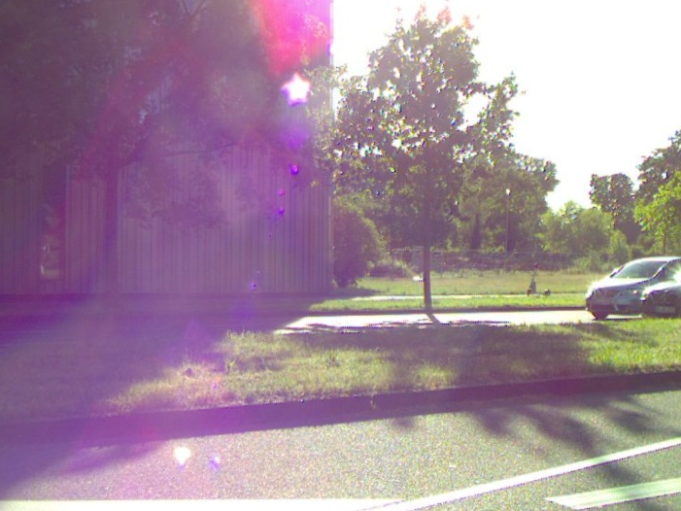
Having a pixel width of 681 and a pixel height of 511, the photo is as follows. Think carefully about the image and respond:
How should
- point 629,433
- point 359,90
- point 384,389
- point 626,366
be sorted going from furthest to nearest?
point 359,90
point 626,366
point 384,389
point 629,433

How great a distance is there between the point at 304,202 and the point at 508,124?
8368 millimetres

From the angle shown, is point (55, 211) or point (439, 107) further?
point (55, 211)

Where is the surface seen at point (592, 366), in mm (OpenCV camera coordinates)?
(2583, 1113, 10189)

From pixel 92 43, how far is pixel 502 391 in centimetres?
1510

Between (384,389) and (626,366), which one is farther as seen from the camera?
(626,366)

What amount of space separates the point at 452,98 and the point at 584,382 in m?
20.5

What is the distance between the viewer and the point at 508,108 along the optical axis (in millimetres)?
29588

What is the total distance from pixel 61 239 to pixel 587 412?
2372cm

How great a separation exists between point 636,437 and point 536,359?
2.66 meters

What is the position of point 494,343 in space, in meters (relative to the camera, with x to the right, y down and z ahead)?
(1.82, 1.02, 11.68)

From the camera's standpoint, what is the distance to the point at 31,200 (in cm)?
2883

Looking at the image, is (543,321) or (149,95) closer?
(543,321)

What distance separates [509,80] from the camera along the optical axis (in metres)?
30.1

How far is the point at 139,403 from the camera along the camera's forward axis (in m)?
7.21

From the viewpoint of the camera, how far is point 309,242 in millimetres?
34903

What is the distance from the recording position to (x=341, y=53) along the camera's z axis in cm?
2325

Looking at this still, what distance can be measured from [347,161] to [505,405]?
65.7ft

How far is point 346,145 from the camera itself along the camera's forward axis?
85.1 feet

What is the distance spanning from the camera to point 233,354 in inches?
390

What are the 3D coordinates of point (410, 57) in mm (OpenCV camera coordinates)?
(1952, -5480, 27715)

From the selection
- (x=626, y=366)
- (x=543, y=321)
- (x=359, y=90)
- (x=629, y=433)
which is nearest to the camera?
(x=629, y=433)

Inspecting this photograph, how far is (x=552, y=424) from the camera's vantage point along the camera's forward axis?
7.80m
